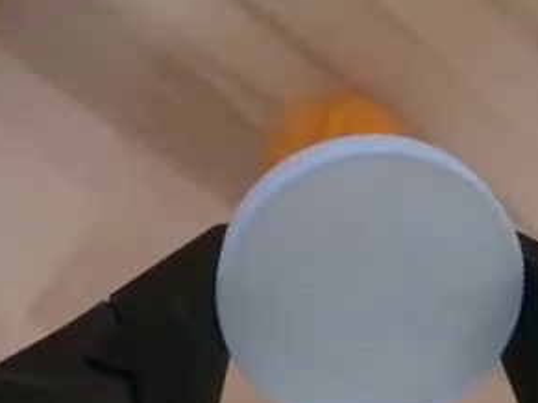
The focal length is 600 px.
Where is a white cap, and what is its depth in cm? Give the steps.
Pixel: (370, 278)
Edge pixels: (217, 280), (522, 280)
Apparent span = 522 - 217 = 305 px
Physical span ≈ 4.4 cm
Depth = focal length * physical span / apparent span = 600 * 4.4 / 305 = 8.7 cm
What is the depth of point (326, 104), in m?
0.160
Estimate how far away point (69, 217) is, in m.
0.175
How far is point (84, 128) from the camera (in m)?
0.167
